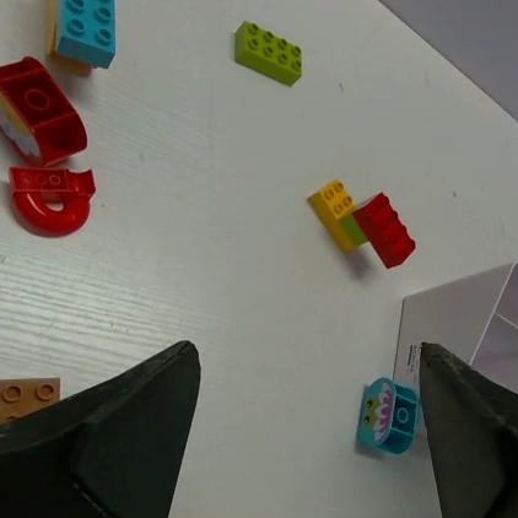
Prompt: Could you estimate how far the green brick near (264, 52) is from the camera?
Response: 0.442 m

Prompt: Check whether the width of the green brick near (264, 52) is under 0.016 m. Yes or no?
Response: No

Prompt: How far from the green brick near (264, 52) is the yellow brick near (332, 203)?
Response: 0.151 m

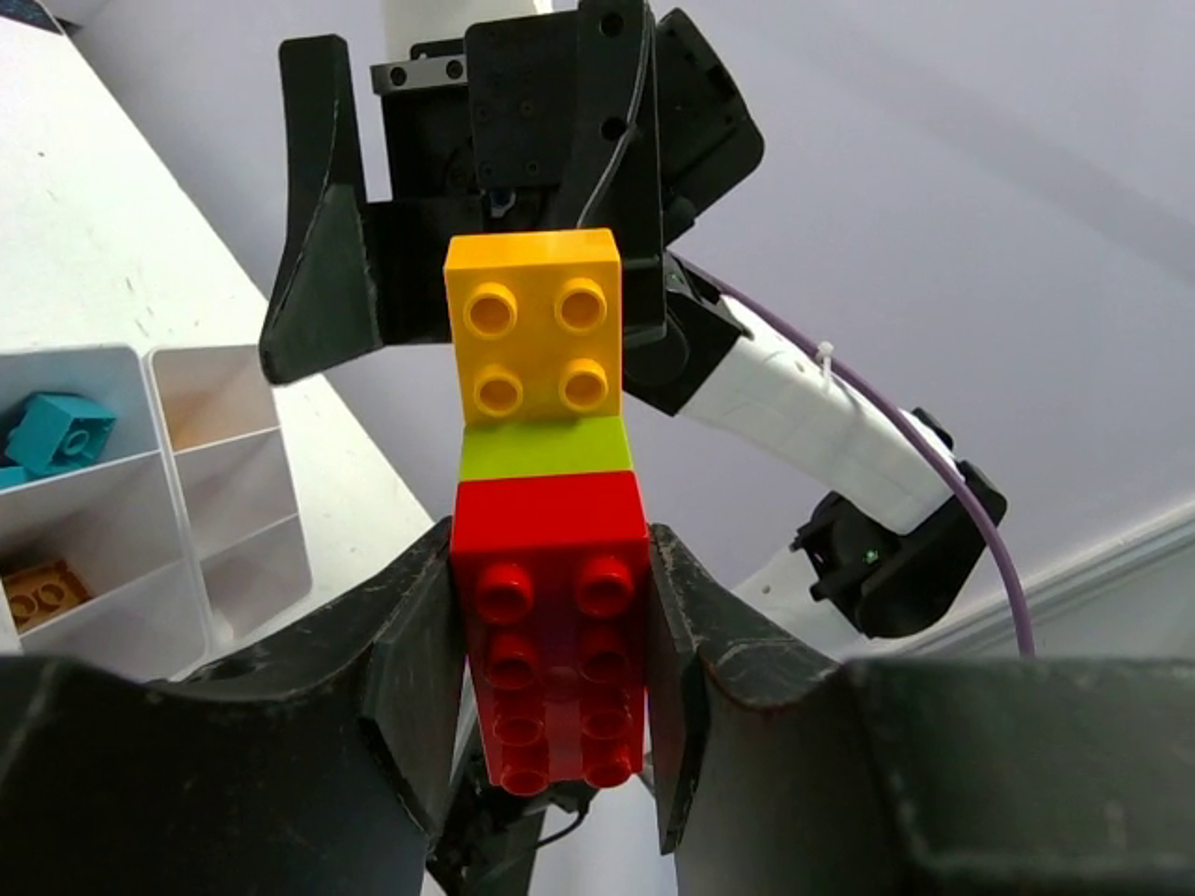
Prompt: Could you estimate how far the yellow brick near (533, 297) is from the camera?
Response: 0.131 m

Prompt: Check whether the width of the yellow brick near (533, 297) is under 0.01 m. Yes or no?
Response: No

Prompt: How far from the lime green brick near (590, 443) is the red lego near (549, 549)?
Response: 0.027 m

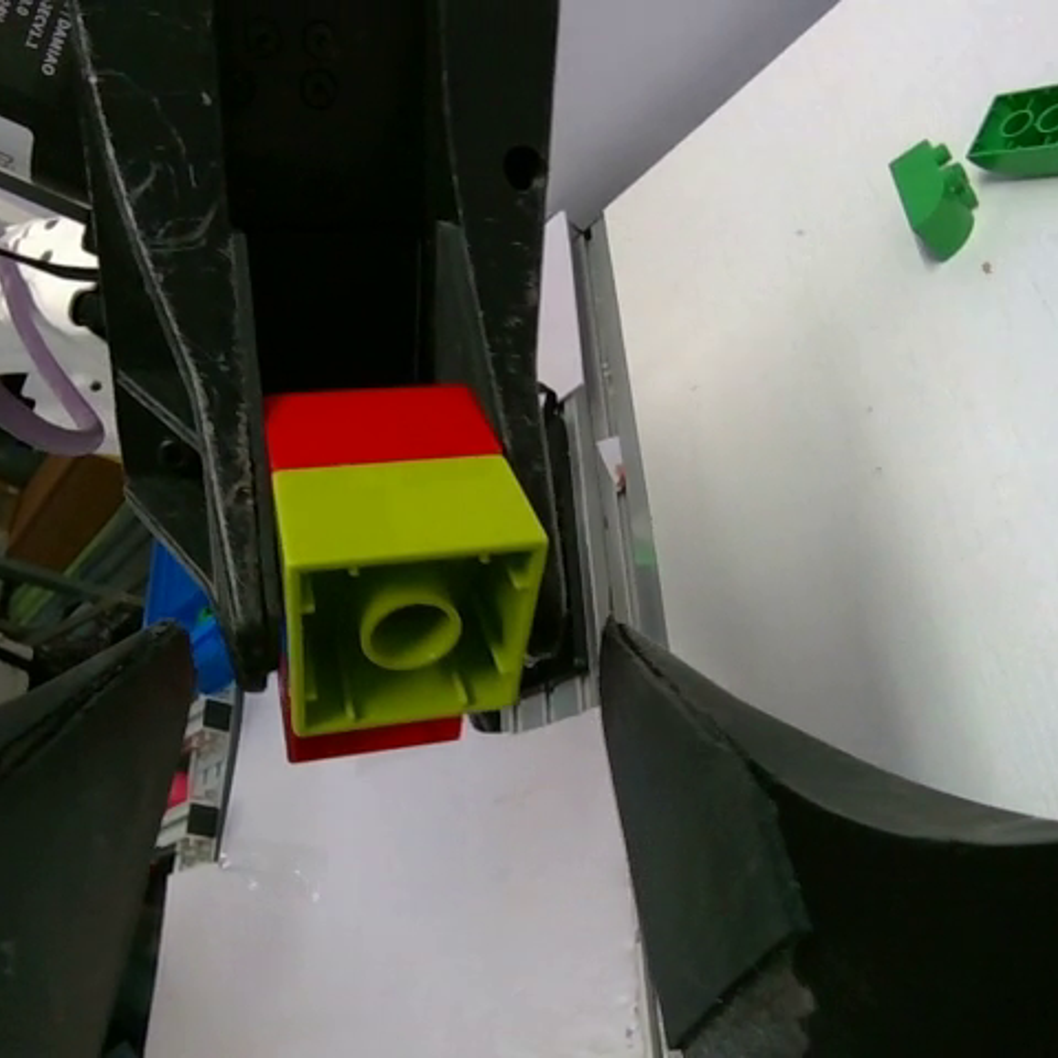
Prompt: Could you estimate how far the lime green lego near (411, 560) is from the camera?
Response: 0.103 m

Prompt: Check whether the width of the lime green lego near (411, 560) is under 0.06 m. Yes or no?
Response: Yes

